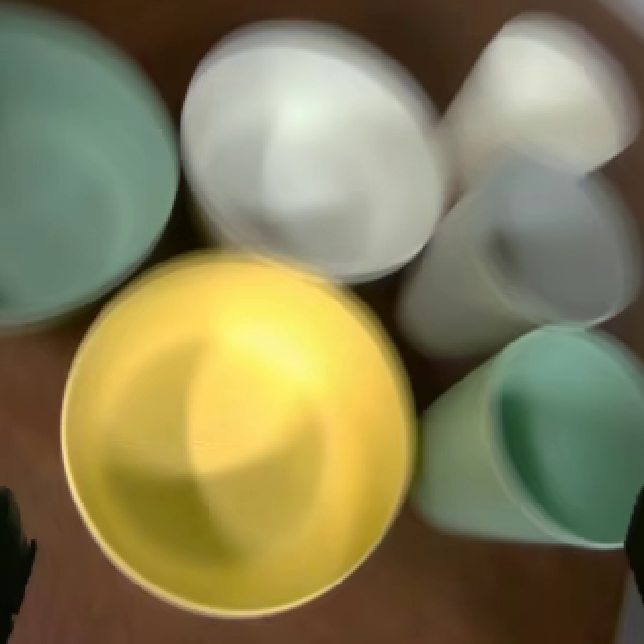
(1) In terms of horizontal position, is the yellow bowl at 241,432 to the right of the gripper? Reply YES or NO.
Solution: NO
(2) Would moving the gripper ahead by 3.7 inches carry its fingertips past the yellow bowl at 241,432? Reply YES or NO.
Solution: NO
